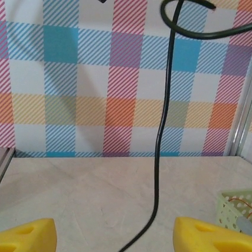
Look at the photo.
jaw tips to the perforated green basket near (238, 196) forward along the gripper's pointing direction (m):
0.251
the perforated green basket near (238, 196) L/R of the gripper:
right
